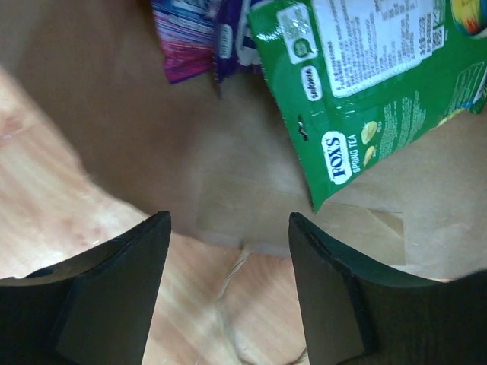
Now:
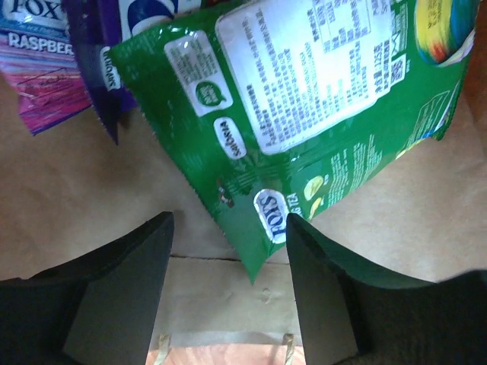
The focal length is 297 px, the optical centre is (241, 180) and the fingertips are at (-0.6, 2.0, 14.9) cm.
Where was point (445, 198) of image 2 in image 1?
[482, 159]
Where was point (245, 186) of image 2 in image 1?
[317, 124]
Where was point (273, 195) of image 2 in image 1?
[337, 136]
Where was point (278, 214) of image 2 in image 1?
[339, 155]
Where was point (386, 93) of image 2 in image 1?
[429, 56]
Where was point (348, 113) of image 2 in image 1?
[398, 70]
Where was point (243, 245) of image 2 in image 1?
[312, 178]
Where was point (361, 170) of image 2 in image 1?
[408, 124]
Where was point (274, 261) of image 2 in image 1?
[333, 201]
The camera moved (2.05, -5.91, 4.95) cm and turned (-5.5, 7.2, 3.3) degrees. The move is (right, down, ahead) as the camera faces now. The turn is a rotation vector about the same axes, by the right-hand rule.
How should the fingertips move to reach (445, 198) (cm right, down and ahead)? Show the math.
In image 1: (482, 159)
Lens distortion: small
Corrected for the turn = (482, 159) rotated by (5.5, -7.2, -3.3) degrees = (426, 121)
Shift in y = 121 - 198 = -77 px
Pixels from centre = 121 - 180 = -59 px
Depth = (focal length * move down - pixels from centre * move ahead) / shift = (297 * (-5.91) - (-59) * 4.95) / (-77) = (-1755.27 - (-292.05)) / (-77) = -1463.22 / (-77) = 19.0 cm
Right of the camera: about 13.2 cm
Down from the camera: about 1.2 cm
Offset = (right, down, depth) - fingertips = (13.2, 1.2, 19.0) - (-0.6, 2.0, 14.9) = (13.8, -0.8, 4.1) cm
Would the fingertips close on that exact spot? no
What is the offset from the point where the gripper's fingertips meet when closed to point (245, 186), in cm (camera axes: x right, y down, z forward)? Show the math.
In image 1: (317, 124)
Lens distortion: small
Corrected for the turn = (317, 124) rotated by (5.5, -7.2, -3.3) degrees = (275, 92)
Shift in y = 92 - 186 = -94 px
Pixels from centre = 92 - 180 = -88 px
Depth = (focal length * move down - pixels from centre * move ahead) / shift = (297 * (-5.91) - (-88) * 4.95) / (-94) = (-1755.27 - (-435.6)) / (-94) = -1319.67 / (-94) = 14.0 cm
Right of the camera = (x - centre x) * depth / focal length = (245 - 241) * 14.0 / 297 = 0.2 cm
Down from the camera = (y - centre y) * depth / focal length = (186 - 180) * 14.0 / 297 = 0.3 cm
Offset = (right, down, depth) - fingertips = (0.2, 0.3, 14.0) - (-0.6, 2.0, 14.9) = (0.8, -1.7, -0.9) cm
Would the fingertips close on that exact spot? maybe
